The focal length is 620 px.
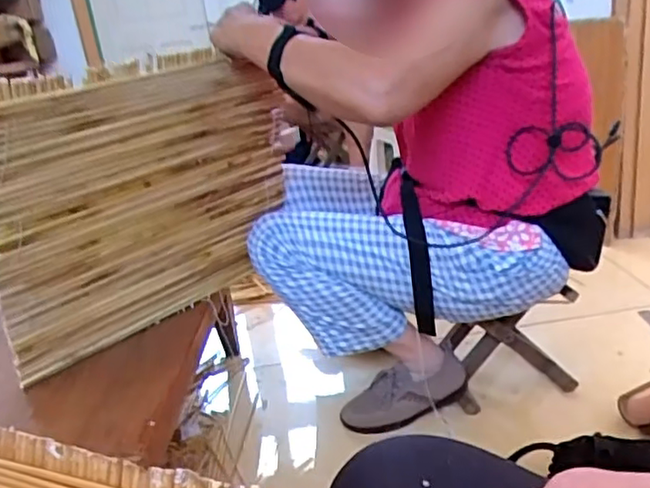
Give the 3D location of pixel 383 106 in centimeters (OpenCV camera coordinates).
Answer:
(6.9, -16.2, 72.6)

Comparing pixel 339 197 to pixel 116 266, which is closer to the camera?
pixel 116 266

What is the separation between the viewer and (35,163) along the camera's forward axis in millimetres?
739

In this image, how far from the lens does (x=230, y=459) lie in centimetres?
104.8

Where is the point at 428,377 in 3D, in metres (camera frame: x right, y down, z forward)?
(0.181, 0.234, 1.082)

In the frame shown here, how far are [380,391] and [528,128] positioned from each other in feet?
1.67

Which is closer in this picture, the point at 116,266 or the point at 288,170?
the point at 116,266

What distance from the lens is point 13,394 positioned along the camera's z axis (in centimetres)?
90.1

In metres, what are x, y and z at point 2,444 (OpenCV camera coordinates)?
(-0.208, 0.129, 0.398)

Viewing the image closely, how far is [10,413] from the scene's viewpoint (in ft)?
2.89

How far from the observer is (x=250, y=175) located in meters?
1.05

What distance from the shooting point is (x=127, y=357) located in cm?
100.6

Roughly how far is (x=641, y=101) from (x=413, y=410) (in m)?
1.12

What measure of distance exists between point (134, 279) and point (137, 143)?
22.9 cm

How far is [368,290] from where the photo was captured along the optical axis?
1009 mm

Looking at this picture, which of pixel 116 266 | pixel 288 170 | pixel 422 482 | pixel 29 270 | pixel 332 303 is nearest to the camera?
pixel 422 482

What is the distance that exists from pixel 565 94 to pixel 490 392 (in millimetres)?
562

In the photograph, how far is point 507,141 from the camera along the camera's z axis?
91.1 centimetres

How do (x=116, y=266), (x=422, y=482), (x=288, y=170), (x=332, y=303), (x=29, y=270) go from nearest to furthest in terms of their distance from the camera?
1. (x=422, y=482)
2. (x=29, y=270)
3. (x=116, y=266)
4. (x=332, y=303)
5. (x=288, y=170)

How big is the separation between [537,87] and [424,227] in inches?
10.69

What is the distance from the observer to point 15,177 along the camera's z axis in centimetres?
72.5

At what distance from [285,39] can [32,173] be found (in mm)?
347

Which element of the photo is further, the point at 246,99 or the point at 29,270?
the point at 246,99
